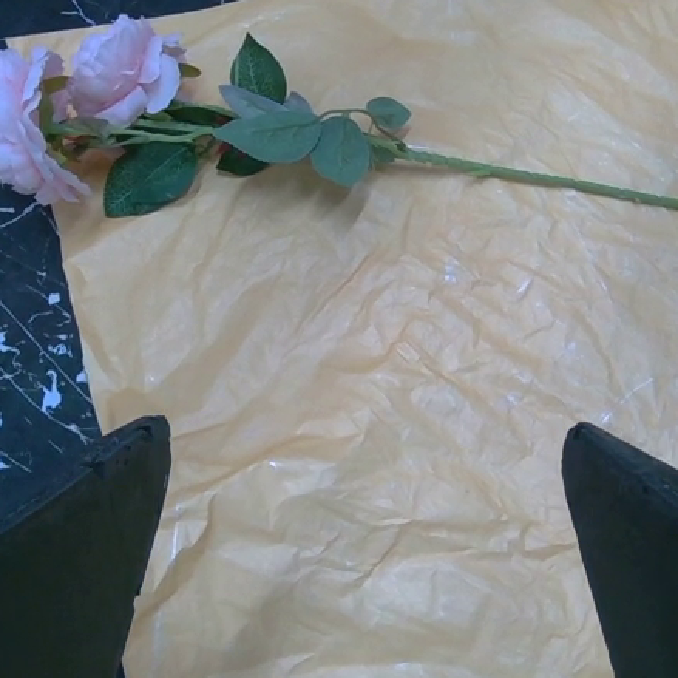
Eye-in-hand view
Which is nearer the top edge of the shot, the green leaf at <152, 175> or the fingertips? the green leaf at <152, 175>
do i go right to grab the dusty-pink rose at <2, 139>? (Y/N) N
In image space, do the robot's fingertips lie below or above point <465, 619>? above
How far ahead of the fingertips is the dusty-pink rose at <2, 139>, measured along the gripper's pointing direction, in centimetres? 18.2 centimetres
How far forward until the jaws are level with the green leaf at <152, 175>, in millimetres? 232 millimetres
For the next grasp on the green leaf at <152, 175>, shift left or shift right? left
